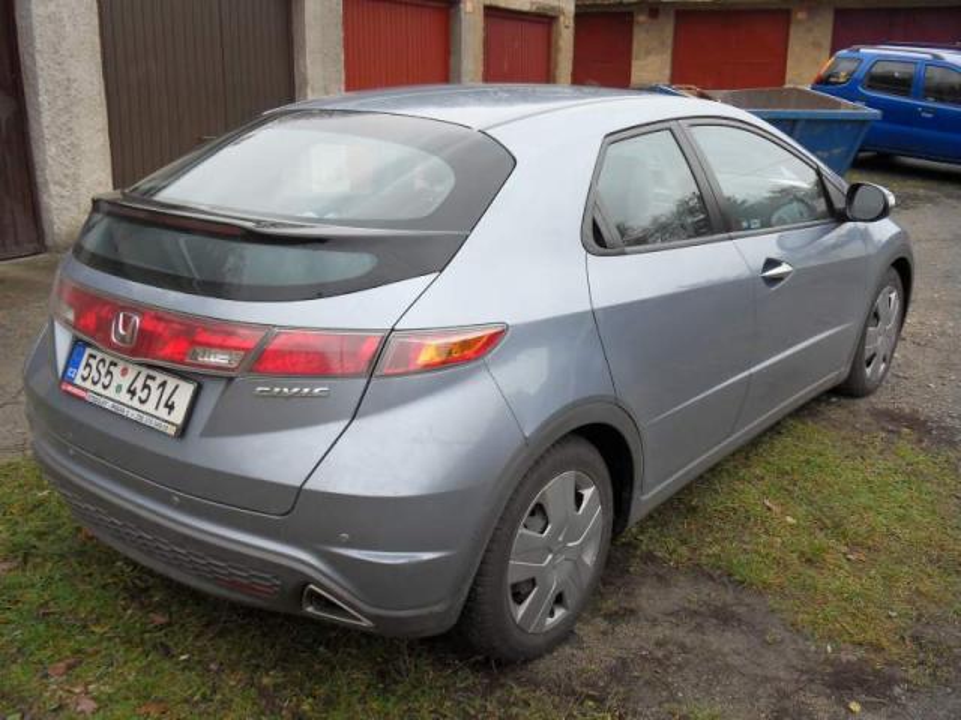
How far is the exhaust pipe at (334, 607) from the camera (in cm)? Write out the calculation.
Edges: (302, 592), (372, 627)
True size ≈ 18.9 cm
Size in the image = √((372 − 302)² + (627 − 592)²) = 78 px
Focal length ≈ 1050 px
Distance from the camera = focal length × true size / size in the image = 1050 × 18.9 / 78 = 254.4 cm
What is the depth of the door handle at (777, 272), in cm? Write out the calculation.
Edges: (761, 271), (793, 271)
True size ≈ 11.0 cm
Size in the image = 793 − 761 = 32 px
Distance from the camera = focal length × true size / size in the image = 1050 × 11.0 / 32 = 360.9 cm
